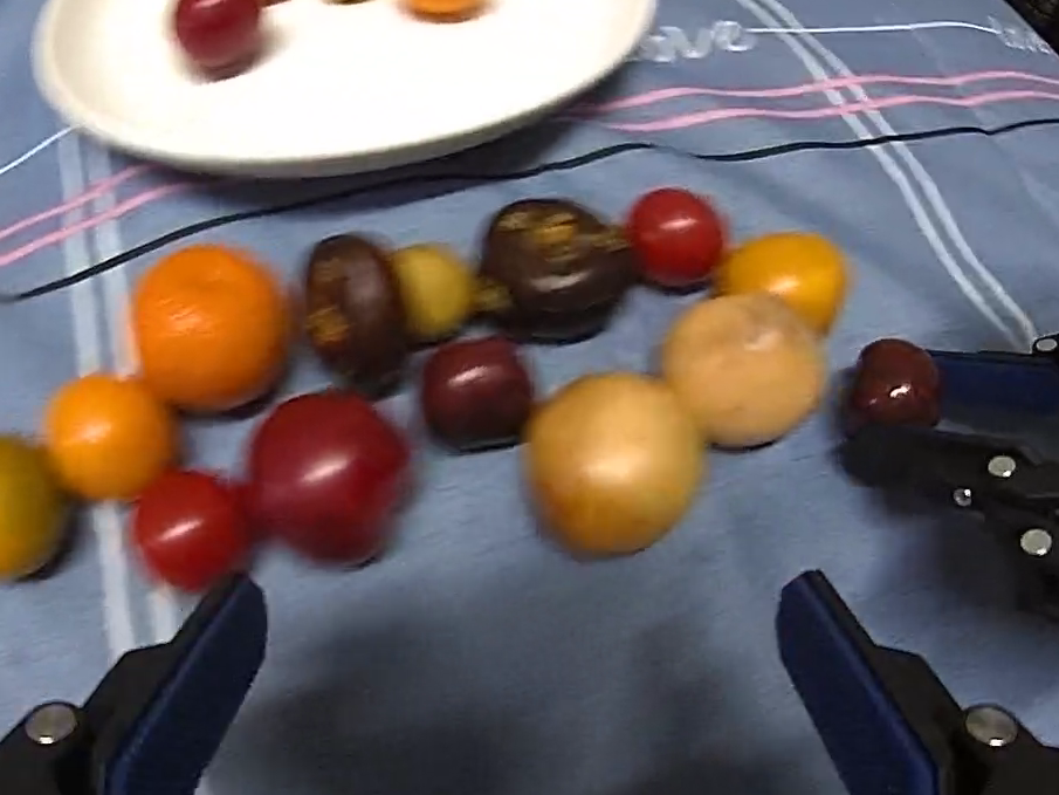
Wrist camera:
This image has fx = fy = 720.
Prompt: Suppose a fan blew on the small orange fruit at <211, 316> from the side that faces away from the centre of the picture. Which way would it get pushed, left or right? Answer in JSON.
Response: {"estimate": "right"}

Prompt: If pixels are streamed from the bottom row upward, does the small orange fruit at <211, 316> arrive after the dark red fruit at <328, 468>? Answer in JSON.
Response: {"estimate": "yes"}

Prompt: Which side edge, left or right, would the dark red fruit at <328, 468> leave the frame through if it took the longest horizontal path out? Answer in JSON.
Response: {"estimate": "right"}

